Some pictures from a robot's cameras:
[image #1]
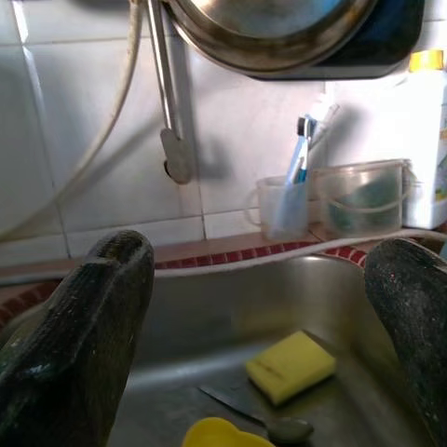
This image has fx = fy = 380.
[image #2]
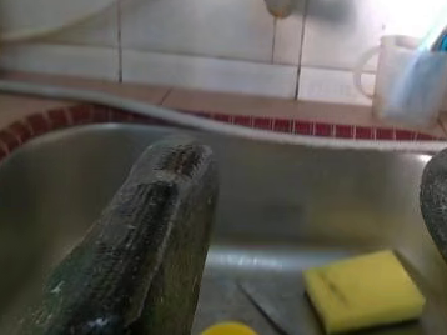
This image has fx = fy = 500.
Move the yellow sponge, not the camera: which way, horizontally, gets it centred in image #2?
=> left
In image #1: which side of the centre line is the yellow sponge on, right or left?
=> right
